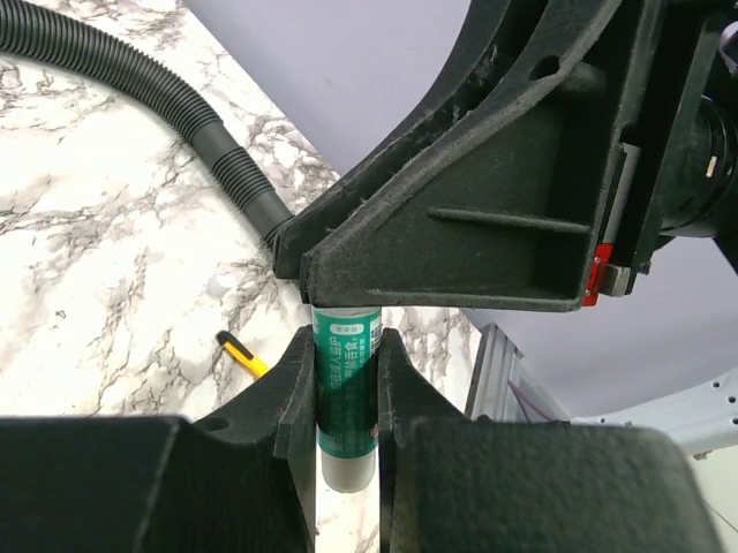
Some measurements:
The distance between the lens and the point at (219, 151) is 0.503 m.
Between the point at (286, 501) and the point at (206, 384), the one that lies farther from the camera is the point at (206, 384).
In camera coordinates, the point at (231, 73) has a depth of 0.652 m.
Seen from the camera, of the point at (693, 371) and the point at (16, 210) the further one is the point at (693, 371).
